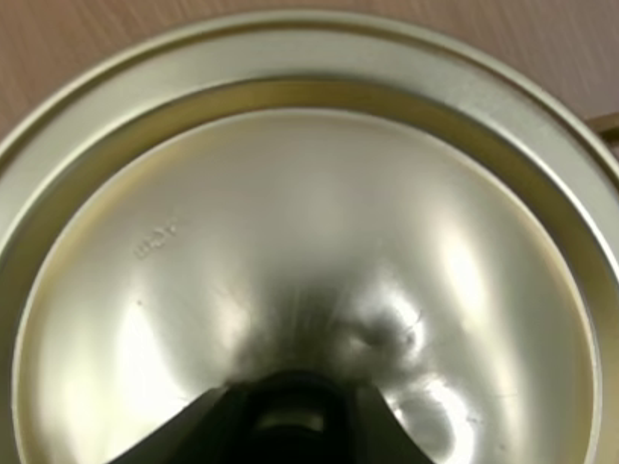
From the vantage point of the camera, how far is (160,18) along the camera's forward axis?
203 millimetres

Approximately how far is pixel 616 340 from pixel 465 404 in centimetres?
3.9

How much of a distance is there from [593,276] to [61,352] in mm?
127

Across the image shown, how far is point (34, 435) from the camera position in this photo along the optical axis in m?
0.144

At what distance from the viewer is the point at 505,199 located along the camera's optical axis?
0.450 feet

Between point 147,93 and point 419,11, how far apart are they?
10.9 cm

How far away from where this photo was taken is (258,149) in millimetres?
141

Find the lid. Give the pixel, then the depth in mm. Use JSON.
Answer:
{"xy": [446, 284], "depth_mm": 139}

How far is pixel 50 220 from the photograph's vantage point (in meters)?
0.141

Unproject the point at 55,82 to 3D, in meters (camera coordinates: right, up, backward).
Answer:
(-0.083, 0.049, -0.204)

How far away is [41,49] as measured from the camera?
20.4 centimetres

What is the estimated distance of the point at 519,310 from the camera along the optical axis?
138 mm

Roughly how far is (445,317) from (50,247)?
95 mm

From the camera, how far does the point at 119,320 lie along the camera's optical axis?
0.470 feet

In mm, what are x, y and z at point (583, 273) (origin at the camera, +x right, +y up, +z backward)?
(65, -10, -135)
